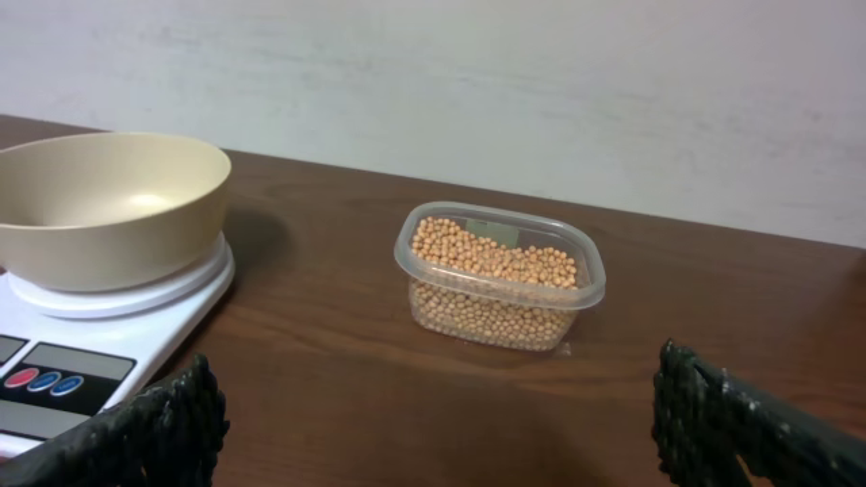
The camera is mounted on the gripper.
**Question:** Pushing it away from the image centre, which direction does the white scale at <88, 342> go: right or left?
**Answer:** left

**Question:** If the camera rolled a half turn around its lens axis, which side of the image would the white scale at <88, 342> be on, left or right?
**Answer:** right

